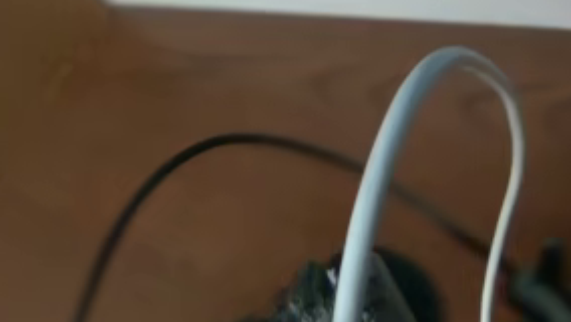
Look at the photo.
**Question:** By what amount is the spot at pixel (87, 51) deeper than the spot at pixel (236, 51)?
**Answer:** 21.1 centimetres

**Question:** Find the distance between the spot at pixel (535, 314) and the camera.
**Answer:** 32.5 centimetres

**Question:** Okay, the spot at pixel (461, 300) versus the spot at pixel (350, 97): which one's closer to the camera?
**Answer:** The spot at pixel (461, 300)

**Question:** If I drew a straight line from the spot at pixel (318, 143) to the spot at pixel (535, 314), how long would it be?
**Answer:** 45.5 centimetres

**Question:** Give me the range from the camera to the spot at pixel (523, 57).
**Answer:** 66.8 centimetres

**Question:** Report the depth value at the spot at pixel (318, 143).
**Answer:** 76.1 centimetres

